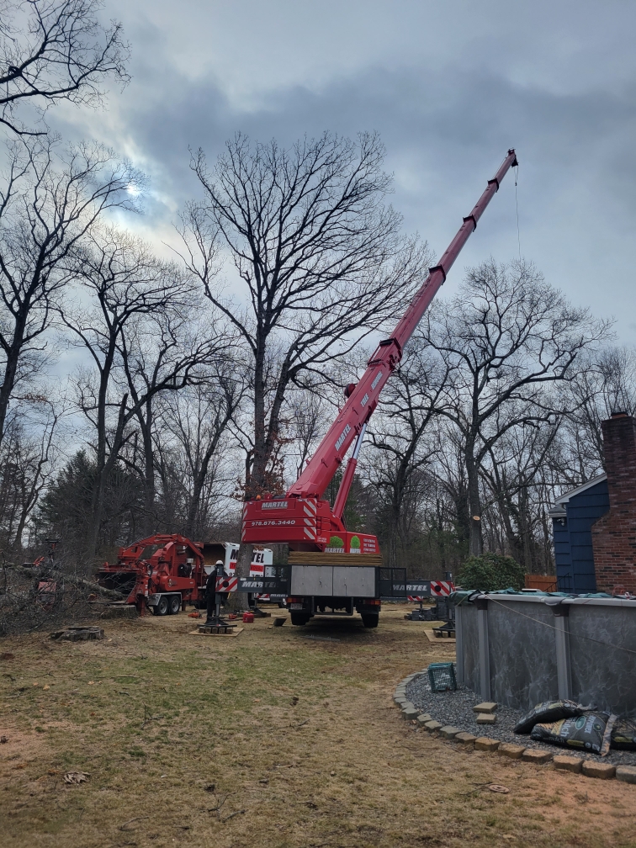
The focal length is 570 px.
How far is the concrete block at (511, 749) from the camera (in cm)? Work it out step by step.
Opposite edges: (497, 747), (523, 753)
Real size ≈ 21.8 cm
Size in the image = sqrt((523 - 497)^2 + (753 - 747)^2) = 27 px
Depth = focal length * real size / size in the image = 570 * 21.8 / 27 = 460.2 cm
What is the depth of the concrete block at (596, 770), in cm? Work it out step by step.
Opposite edges: (581, 767), (615, 772)
Real size ≈ 25.6 cm
Size in the image = sqrt((615 - 581)^2 + (772 - 767)^2) = 34 px
Depth = focal length * real size / size in the image = 570 * 25.6 / 34 = 429.2 cm
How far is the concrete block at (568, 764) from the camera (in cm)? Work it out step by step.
Opposite edges: (552, 760), (582, 765)
Real size ≈ 23.0 cm
Size in the image = sqrt((582 - 552)^2 + (765 - 760)^2) = 30 px
Depth = focal length * real size / size in the image = 570 * 23.0 / 30 = 437.0 cm
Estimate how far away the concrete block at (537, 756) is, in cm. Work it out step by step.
Opposite edges: (522, 753), (552, 758)
Real size ≈ 24.0 cm
Size in the image = sqrt((552 - 522)^2 + (758 - 753)^2) = 30 px
Depth = focal length * real size / size in the image = 570 * 24.0 / 30 = 456.0 cm
